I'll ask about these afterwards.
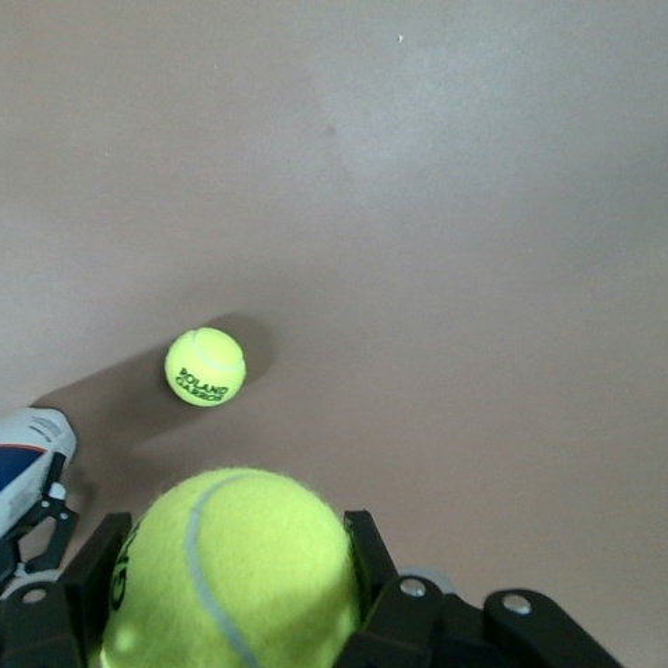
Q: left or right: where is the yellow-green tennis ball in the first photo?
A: left
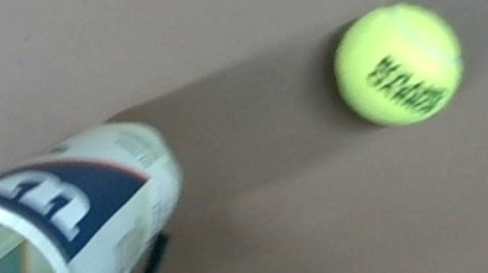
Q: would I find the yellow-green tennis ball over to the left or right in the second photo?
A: right
